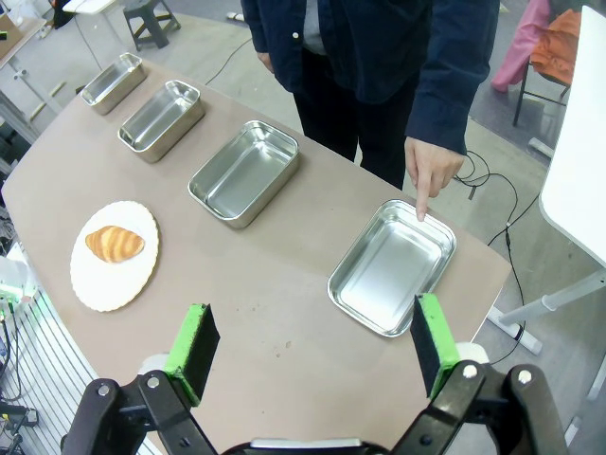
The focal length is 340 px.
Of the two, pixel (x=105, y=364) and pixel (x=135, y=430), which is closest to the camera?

Pixel (x=135, y=430) is nearer the lens.

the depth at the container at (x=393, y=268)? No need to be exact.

52cm, roughly.

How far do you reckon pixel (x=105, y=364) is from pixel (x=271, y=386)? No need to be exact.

Close to 31cm.

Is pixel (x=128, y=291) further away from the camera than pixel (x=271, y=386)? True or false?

True

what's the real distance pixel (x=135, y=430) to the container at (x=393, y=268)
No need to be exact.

It's about 47cm.

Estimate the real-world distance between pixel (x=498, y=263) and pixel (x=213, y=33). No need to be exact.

My estimate is 263cm.

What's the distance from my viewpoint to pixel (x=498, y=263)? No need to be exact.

Approximately 49cm.

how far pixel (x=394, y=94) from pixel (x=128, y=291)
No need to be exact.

Roughly 68cm in a straight line.

